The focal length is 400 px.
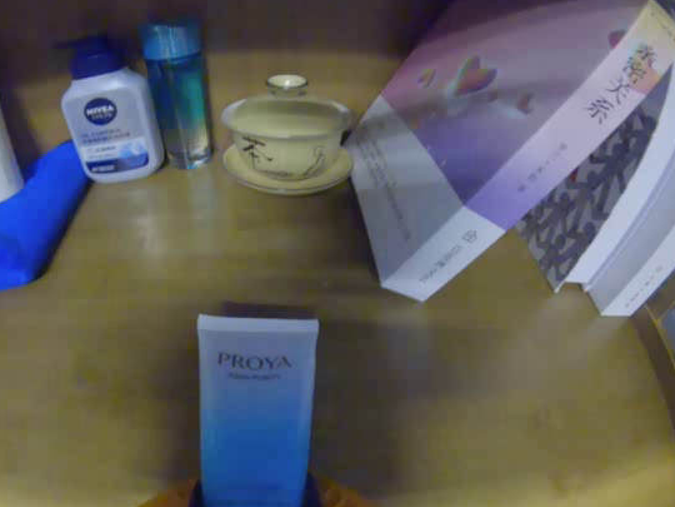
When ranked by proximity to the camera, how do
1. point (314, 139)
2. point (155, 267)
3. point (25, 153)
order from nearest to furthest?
point (155, 267), point (314, 139), point (25, 153)

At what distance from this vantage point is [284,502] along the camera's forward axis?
0.10 meters

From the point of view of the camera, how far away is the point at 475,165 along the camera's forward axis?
0.506 feet

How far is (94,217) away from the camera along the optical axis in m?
0.24

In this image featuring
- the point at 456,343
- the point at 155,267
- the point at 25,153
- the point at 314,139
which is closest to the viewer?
the point at 456,343

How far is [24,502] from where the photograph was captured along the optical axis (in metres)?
0.09

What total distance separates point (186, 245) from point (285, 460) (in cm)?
15.7

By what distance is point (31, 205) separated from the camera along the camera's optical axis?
0.21 metres

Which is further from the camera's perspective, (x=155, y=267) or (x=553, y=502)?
(x=155, y=267)

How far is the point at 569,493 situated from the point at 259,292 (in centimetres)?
18.8

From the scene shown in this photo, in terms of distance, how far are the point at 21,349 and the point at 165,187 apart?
0.534ft

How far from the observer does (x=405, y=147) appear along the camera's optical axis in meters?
0.21

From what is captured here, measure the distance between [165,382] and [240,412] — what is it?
0.07 meters

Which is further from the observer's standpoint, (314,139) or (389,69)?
(389,69)

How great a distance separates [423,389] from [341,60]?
257 mm

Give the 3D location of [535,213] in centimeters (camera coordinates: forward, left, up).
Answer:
(24.3, -13.2, 3.6)

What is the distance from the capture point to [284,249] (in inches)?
8.69

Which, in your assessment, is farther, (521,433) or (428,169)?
(428,169)

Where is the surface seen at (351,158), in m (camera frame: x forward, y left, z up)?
(0.269, -0.012, 0.075)

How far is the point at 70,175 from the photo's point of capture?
251mm

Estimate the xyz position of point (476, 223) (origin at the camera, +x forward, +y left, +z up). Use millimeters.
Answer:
(162, -59, 16)

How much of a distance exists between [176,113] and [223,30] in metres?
0.08

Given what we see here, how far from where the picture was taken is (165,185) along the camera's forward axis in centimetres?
26.7
